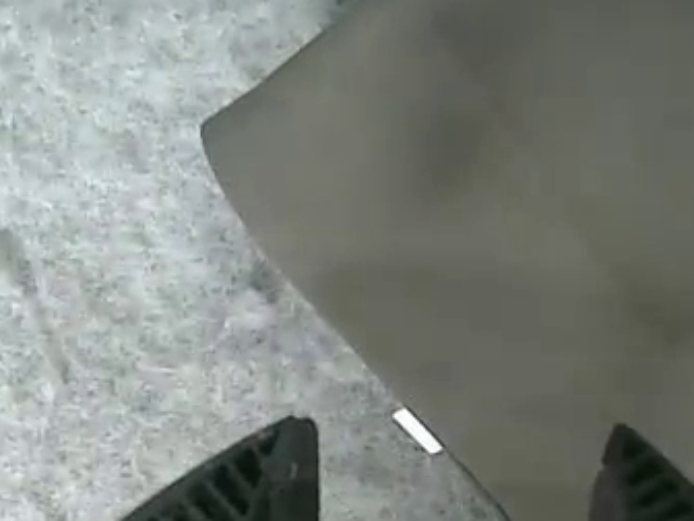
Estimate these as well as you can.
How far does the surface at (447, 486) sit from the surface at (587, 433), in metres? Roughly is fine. About 0.07 m.
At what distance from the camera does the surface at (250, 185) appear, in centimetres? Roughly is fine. Roughly 16 cm from the viewpoint.
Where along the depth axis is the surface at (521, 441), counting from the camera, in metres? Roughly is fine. Roughly 0.18 m from the viewpoint.
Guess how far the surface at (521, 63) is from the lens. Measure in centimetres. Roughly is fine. 16 cm from the camera.
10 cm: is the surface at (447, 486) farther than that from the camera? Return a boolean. True
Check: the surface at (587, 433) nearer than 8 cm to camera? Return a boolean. False
